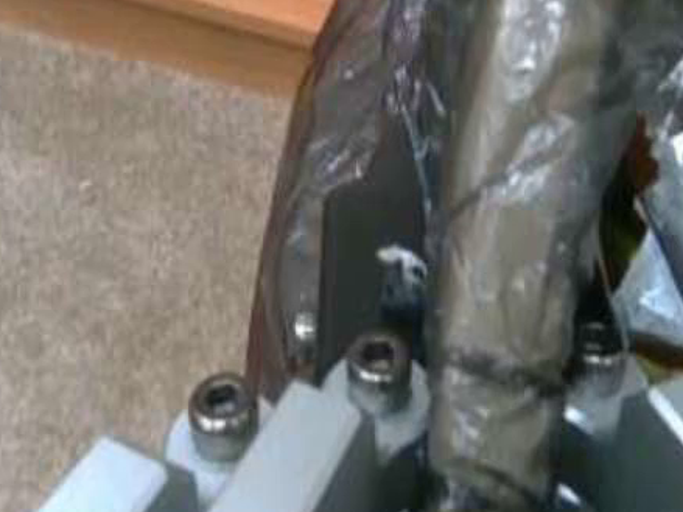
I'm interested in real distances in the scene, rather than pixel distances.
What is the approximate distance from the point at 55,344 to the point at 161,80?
0.189 m

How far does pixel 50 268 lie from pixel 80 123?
0.100 meters

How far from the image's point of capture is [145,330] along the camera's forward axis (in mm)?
460

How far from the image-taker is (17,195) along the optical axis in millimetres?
500

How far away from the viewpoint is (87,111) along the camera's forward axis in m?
0.547

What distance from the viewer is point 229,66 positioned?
1.869 ft

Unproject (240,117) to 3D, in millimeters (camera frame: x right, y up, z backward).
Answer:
(-76, 79, -562)

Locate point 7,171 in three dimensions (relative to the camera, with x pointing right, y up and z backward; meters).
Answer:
(-0.229, 0.044, -0.510)

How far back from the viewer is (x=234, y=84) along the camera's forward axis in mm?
577

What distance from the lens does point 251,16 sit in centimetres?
53.4

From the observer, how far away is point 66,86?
0.557 metres

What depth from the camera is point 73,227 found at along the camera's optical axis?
493 mm

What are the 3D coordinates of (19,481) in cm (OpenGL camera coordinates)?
(-17.1, -8.9, -40.5)

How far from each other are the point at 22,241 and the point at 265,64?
196 mm

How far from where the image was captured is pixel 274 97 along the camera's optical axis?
576 millimetres
